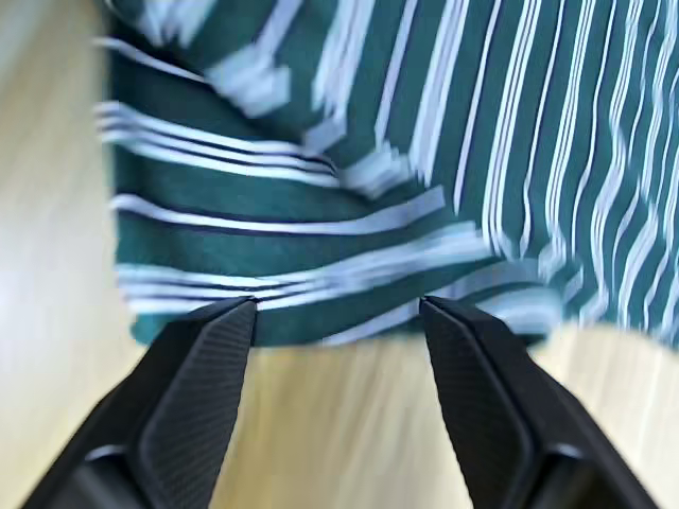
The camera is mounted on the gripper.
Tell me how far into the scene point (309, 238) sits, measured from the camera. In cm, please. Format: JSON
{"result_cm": 11.0}
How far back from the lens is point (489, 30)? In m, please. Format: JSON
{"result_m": 0.137}
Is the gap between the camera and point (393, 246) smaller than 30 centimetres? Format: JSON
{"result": true}
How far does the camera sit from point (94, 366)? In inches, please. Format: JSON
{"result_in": 3.5}
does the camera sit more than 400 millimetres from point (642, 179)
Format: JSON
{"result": false}
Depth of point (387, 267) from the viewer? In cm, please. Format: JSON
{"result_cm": 12.0}
